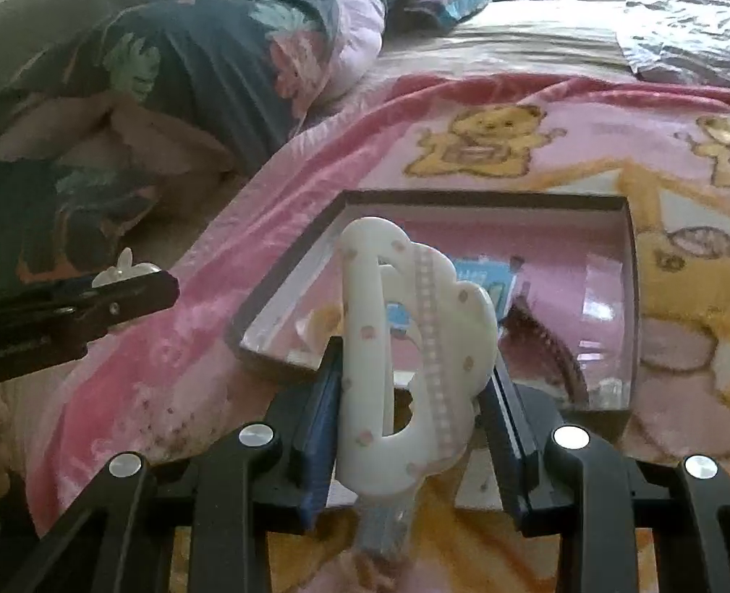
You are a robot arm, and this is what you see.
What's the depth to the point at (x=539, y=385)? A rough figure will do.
11 in.
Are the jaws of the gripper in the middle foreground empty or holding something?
They are holding something between them.
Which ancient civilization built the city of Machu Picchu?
The Inca civilization built Machu Picchu.
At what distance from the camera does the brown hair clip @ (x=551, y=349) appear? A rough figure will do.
11 in.
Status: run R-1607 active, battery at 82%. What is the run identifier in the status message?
The run identifier is R-1607.
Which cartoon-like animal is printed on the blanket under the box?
Teddy bears
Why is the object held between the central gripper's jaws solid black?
It isn't solid black; the held object is mostly white or cream.
